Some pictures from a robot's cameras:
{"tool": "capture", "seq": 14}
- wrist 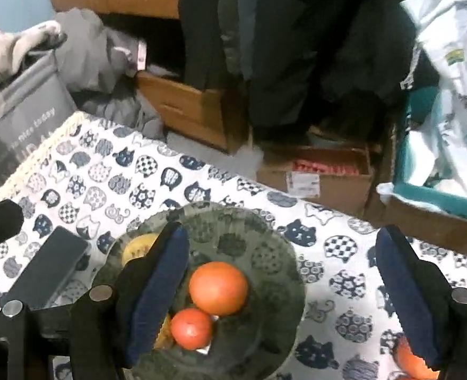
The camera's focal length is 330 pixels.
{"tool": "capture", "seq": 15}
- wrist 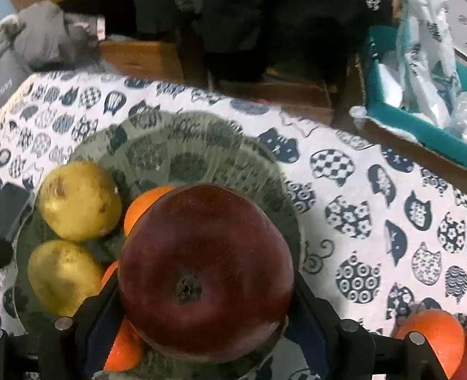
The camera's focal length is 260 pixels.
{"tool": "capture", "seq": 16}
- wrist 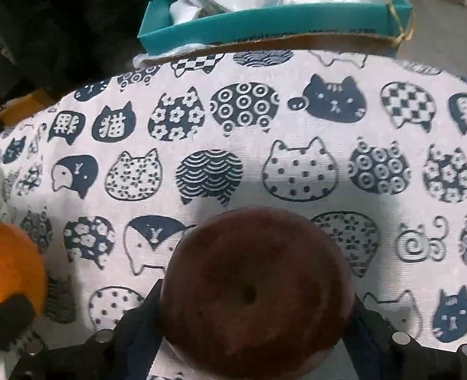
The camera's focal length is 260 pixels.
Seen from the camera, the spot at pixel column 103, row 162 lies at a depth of 168 millimeters.
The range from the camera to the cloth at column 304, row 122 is 144 millimeters.
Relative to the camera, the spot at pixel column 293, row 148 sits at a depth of 144 millimeters.
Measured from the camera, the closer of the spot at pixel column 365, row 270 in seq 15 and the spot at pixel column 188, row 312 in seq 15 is the spot at pixel column 188, row 312 in seq 15.
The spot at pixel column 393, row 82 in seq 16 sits 137 millimeters from the camera.
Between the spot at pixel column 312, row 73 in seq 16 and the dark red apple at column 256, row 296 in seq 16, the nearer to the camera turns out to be the dark red apple at column 256, row 296 in seq 16.
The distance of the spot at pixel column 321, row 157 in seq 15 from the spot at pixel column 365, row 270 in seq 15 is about 104 millimeters.
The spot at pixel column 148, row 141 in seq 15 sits 257 millimeters from the camera.
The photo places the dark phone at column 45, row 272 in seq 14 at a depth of 403 millimeters.
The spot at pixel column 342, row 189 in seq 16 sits 133 millimeters from the camera.
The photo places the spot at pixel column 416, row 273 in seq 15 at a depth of 175 millimeters.
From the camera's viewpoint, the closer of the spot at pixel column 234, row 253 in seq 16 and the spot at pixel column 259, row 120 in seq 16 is the spot at pixel column 234, row 253 in seq 16.
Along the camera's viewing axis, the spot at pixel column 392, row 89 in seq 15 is 348 millimeters out.
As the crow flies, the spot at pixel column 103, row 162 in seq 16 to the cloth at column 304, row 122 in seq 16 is 136 millimeters.
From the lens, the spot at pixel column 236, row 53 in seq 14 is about 582 millimeters away.
